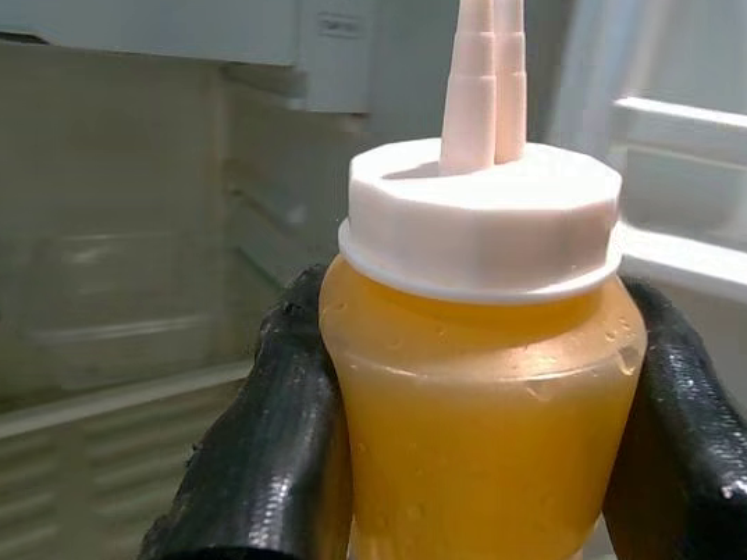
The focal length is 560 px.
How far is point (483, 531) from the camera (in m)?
0.066
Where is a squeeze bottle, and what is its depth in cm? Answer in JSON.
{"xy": [484, 335], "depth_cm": 5.9}
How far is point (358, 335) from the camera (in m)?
0.063
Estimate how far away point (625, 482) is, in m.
0.070
